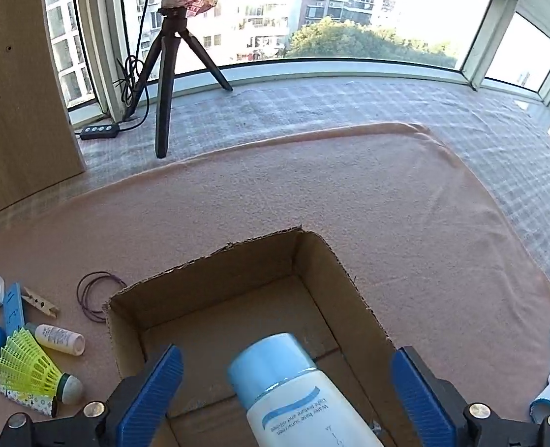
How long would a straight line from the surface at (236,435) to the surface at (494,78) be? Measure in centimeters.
121.2 centimeters
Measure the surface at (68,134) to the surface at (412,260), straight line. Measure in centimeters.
44.2 centimeters
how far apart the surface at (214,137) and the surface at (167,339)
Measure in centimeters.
27.8 centimeters
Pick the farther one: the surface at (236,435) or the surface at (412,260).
The surface at (412,260)
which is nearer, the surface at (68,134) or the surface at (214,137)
The surface at (68,134)
